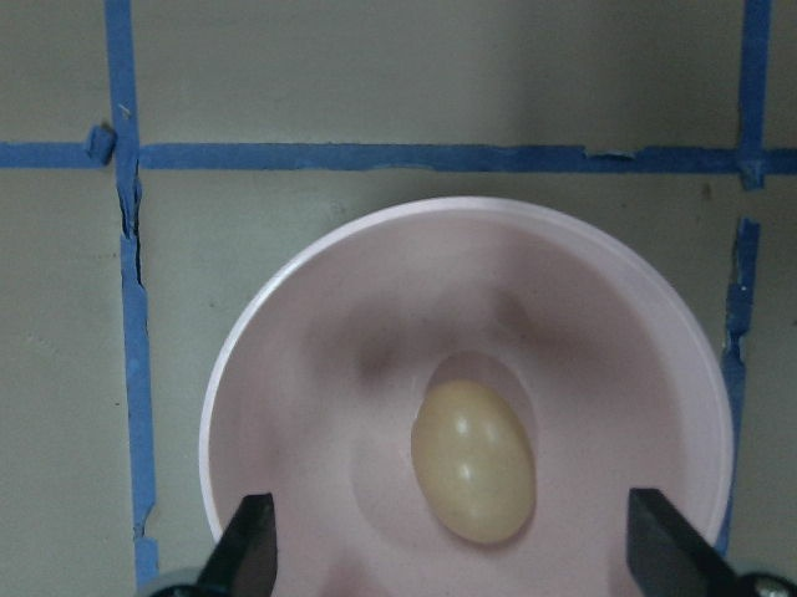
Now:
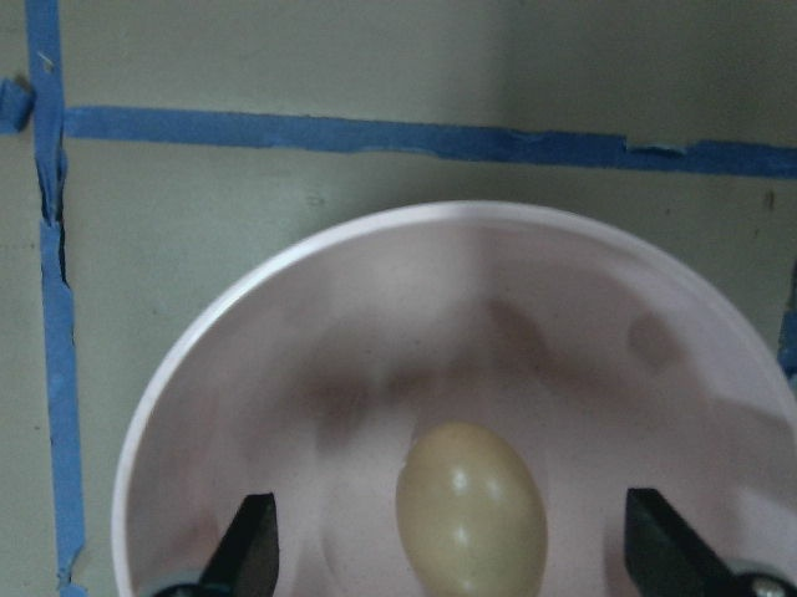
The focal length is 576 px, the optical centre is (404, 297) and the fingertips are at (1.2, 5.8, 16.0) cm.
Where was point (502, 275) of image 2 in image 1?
[490, 259]
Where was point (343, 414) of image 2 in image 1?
[366, 379]
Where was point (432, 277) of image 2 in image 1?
[433, 263]
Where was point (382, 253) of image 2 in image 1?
[393, 244]
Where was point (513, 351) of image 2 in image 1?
[502, 322]
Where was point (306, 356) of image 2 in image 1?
[335, 333]
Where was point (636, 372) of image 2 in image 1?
[602, 337]
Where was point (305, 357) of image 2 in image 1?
[334, 335]
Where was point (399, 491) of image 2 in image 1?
[413, 440]
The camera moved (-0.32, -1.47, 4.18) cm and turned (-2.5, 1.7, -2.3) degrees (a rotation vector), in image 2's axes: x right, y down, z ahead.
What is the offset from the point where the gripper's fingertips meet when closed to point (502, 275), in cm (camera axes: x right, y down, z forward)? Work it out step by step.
Match in image 1: (490, 259)
Lens distortion: small
With the camera's turn undone = (490, 259) rotated by (2.5, -1.7, 2.3) degrees = (475, 237)
Parallax in y = 237 - 275 = -38 px
Pixels from centre = 237 - 297 = -60 px
Depth = (focal length · move down - pixels from centre · move ahead) / parallax = (576 · (-1.47) - (-60) · 4.18) / (-38) = (-846.72 - (-250.8)) / (-38) = -595.92 / (-38) = 15.7 cm
Right of the camera = (x - centre x) · depth / focal length = (502 - 404) · 15.7 / 576 = 2.7 cm
Down from the camera = (y - centre y) · depth / focal length = (275 - 297) · 15.7 / 576 = -0.6 cm
From the fingertips = (right, down, depth) - fingertips = (2.7, -0.6, 15.7) - (1.2, 5.8, 16.0) = (1.5, -6.4, -0.3) cm
If I closed now, would that point be between the fingertips? no
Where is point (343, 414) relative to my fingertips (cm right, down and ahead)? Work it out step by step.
Match in image 1: (366, 379)
Lens distortion: small
With the camera's turn undone = (366, 379) rotated by (2.5, -1.7, 2.3) degrees = (346, 352)
Parallax in y = 352 - 414 = -62 px
Pixels from centre = 352 - 297 = 55 px
Depth = (focal length · move down - pixels from centre · move ahead) / parallax = (576 · (-1.47) - 55 · 4.18) / (-62) = (-846.72 - 229.9) / (-62) = -1076.62 / (-62) = 17.4 cm
Right of the camera = (x - centre x) · depth / focal length = (343 - 404) · 17.4 / 576 = -1.8 cm
Down from the camera = (y - centre y) · depth / focal length = (414 - 297) · 17.4 / 576 = 3.5 cm
From the fingertips = (right, down, depth) - fingertips = (-1.8, 3.5, 17.4) - (1.2, 5.8, 16.0) = (-3.0, -2.3, 1.4) cm
If I closed now, would that point be between the fingertips? no
